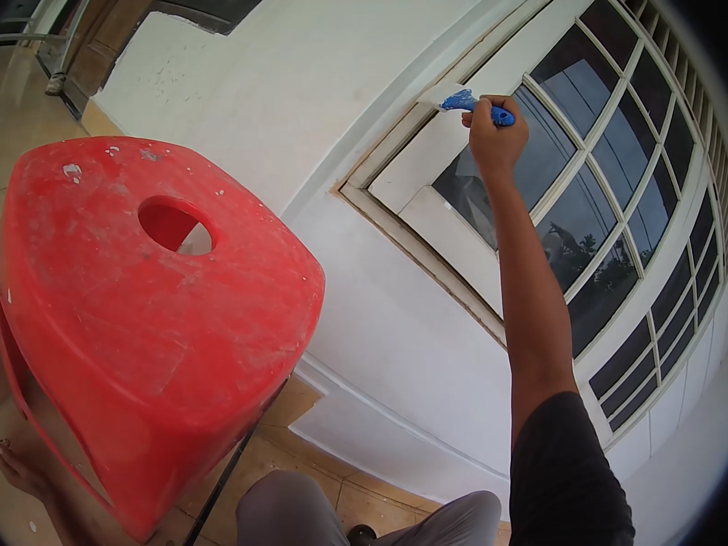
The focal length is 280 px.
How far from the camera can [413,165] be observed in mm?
458

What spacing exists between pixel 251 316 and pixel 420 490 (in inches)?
42.86

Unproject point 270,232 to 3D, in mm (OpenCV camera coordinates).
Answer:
(-84, -37, 241)

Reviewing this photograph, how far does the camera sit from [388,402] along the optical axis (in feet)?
2.185

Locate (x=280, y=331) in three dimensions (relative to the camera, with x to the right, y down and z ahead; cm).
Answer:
(-4.8, 3.4, 15.5)

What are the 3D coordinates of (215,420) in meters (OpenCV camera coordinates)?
(-0.058, 0.059, 0.088)

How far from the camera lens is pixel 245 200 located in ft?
0.817

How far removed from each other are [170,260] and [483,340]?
632 millimetres

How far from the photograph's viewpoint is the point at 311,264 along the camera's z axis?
0.817ft

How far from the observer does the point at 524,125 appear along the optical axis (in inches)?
10.59

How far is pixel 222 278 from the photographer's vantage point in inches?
6.21

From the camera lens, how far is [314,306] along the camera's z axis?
205 millimetres

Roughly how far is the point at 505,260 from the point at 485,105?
0.196 metres

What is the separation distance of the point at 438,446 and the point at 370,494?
0.366 metres

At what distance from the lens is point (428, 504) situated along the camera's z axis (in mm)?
912

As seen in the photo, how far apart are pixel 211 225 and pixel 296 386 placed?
570 mm

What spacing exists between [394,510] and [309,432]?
543mm

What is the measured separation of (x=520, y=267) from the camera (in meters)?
0.291
